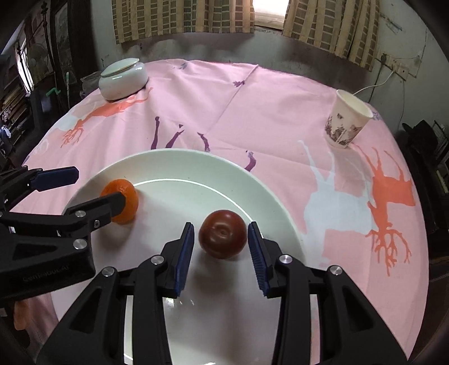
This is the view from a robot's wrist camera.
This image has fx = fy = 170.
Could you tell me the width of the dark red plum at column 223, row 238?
About 3.4 centimetres.
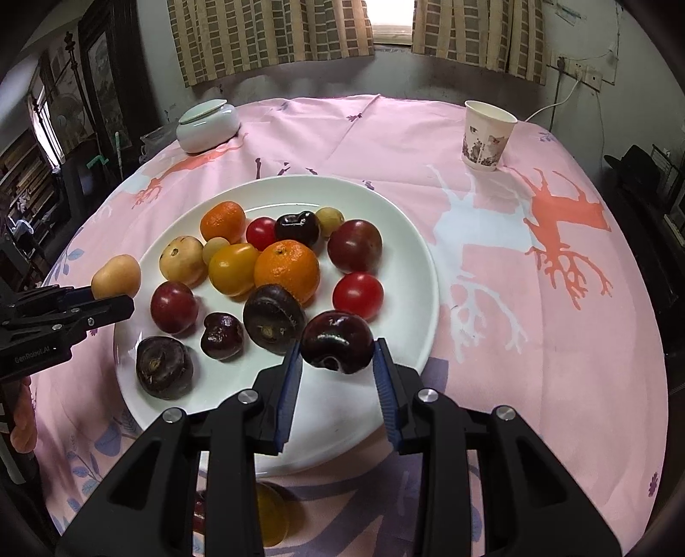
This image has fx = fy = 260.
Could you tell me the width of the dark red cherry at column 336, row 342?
About 3.2 centimetres.
